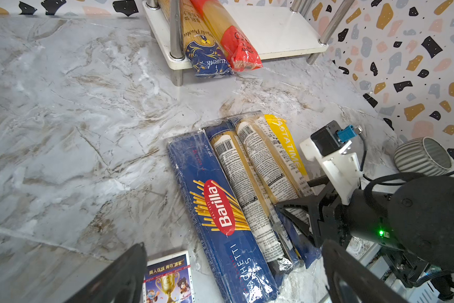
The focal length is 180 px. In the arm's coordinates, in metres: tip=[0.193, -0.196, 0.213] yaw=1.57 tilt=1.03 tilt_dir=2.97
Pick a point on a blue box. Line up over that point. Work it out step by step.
Blue box: pixel (244, 279)
Where the gripper would land: (195, 264)
Offset right in the image ≈ 0.063 m
Offset up in the image ≈ -0.016 m
Image right, in the arm's axes = (cos(yaw), sin(yaw)) = (cos(1.57), sin(1.57)) = (0.001, 1.000)
Image up, in the arm's axes = (-sin(yaw), cos(yaw)) = (-1.000, 0.001)
Move = offset right × image right + offset up × image up = 0.063 × (0.001, 1.000) + (-0.016) × (-1.000, 0.001) = (0.016, 0.063) m
Goal = tip + move = (0.193, -0.196) + (0.016, 0.063) = (0.209, -0.133) m
Length of the move = √(0.016² + 0.063²) = 0.065 m
Lined up before moving (within 0.02 m)? 0.065 ≥ 0.02, so no
